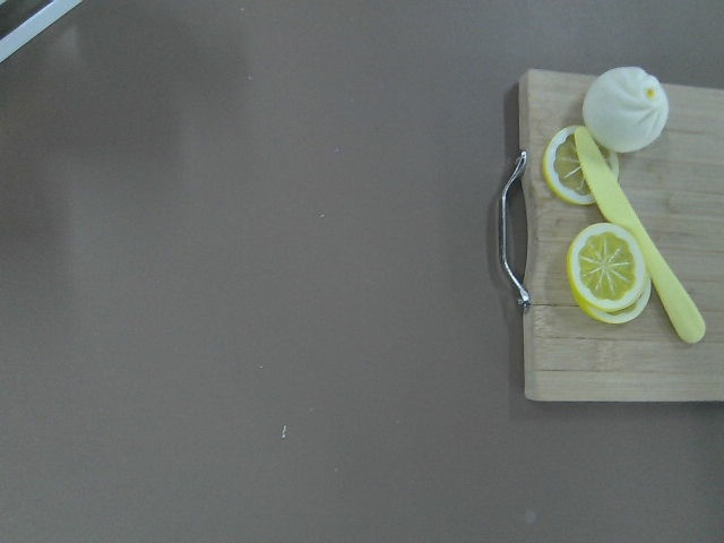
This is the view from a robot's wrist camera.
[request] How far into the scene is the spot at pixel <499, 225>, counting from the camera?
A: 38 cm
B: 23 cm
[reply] A
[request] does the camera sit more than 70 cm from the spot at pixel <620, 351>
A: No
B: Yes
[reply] A
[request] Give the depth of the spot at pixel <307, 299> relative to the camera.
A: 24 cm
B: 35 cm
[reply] B
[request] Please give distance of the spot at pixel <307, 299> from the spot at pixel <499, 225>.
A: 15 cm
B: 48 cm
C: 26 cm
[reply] A
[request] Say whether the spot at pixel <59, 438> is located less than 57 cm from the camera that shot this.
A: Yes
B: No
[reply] A
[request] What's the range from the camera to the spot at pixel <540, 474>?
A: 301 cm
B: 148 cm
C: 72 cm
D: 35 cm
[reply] D
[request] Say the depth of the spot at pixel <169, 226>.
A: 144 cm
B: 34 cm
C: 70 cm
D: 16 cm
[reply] B
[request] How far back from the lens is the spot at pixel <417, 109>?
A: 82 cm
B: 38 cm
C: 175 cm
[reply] B
